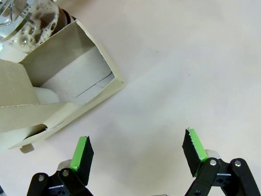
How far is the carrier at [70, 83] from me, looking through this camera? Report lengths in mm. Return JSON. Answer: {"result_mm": 258}
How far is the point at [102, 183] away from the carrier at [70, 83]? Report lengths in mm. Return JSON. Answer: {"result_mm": 178}
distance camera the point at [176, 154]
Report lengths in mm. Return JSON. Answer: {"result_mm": 231}
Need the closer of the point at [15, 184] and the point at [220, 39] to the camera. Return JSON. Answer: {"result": "point at [220, 39]"}
